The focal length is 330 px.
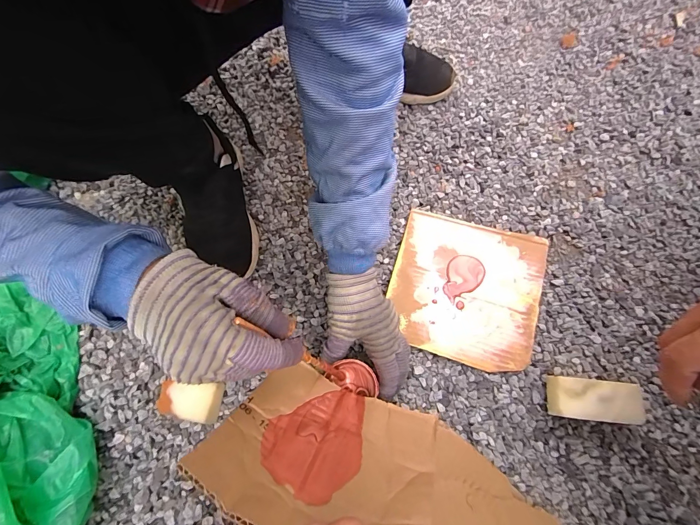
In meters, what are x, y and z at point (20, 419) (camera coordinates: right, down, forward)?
(-0.352, 0.168, 0.350)

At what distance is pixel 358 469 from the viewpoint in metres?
0.24

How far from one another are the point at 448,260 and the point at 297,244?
7.88 inches

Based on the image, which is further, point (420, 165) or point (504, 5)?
point (504, 5)

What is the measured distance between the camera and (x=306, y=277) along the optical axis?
17.02 inches

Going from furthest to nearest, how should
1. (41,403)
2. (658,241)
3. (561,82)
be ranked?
1. (561,82)
2. (658,241)
3. (41,403)

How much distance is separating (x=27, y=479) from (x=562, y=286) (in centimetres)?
61.8

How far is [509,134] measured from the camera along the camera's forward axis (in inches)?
19.37

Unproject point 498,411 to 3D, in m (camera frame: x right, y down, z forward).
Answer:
(0.167, 0.167, 0.370)

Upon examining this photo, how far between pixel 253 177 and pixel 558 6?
0.61m

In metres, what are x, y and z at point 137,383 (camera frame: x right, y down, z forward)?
(-0.259, 0.148, 0.401)

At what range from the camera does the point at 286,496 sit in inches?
7.90

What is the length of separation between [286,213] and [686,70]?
64.7cm

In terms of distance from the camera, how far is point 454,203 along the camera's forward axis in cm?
45.9

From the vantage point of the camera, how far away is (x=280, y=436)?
243 mm

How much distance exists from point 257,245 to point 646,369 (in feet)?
1.61

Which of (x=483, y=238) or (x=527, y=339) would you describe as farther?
(x=483, y=238)

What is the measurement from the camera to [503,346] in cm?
38.5

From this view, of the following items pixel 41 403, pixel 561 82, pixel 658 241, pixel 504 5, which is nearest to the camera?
pixel 41 403

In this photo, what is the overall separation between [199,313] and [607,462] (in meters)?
0.43

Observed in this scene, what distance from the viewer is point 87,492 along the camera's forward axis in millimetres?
329

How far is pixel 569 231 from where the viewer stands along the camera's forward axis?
433 millimetres

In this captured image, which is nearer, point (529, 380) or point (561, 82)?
point (529, 380)
